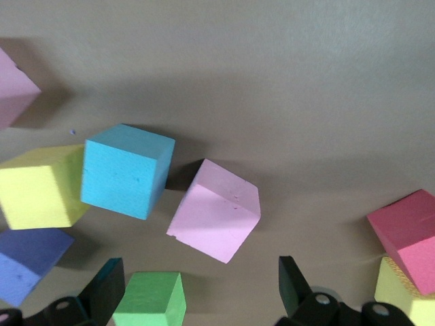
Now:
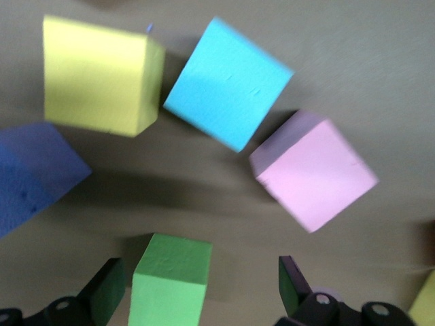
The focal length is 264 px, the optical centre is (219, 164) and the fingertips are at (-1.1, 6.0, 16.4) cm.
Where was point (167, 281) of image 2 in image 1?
[138, 315]
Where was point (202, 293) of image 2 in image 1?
[165, 319]
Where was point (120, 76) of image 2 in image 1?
[44, 194]
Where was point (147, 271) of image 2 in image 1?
[124, 309]
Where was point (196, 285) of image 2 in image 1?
[160, 314]
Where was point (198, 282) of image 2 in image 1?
[161, 311]
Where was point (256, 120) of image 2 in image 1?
[147, 196]
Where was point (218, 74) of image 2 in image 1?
[106, 175]
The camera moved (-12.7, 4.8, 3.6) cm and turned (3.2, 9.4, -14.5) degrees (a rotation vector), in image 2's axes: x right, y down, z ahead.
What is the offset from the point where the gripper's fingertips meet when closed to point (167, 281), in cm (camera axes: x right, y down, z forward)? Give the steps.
In image 1: (138, 315)
Lens distortion: small
Without the rotation = (138, 315) rotated by (-3.2, -9.4, 14.5) degrees = (42, 314)
Disparity in x = 42 - 167 = -125 px
Pixels from centre = 42 - 219 = -177 px
Depth = (focal length * move right - pixels from centre * move ahead) / disparity = (264 * (-12.7) - (-177) * 3.6) / (-125) = (-3352.8 - (-637.2)) / (-125) = -2715.6 / (-125) = 21.7 cm
Right of the camera ≈ -4.3 cm
Down from the camera ≈ 9.8 cm
Offset = (right, down, depth) - fingertips = (-4.3, 9.8, 21.7) - (-1.1, 6.0, 16.4) = (-3.2, 3.8, 5.3) cm
Between the fingers? no
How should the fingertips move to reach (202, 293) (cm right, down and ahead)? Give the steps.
In image 1: (165, 319)
Lens distortion: small
Without the rotation = (165, 319) rotated by (-3.2, -9.4, 14.5) degrees = (72, 324)
Disparity in x = 72 - 202 = -130 px
Pixels from centre = 72 - 219 = -147 px
Depth = (focal length * move right - pixels from centre * move ahead) / disparity = (264 * (-12.7) - (-147) * 3.6) / (-130) = (-3352.8 - (-529.2)) / (-130) = -2823.6 / (-130) = 21.7 cm
Right of the camera ≈ -1.4 cm
Down from the camera ≈ 10.8 cm
Offset = (right, down, depth) - fingertips = (-1.4, 10.8, 21.7) - (-1.1, 6.0, 16.4) = (-0.3, 4.8, 5.3) cm
Between the fingers? no
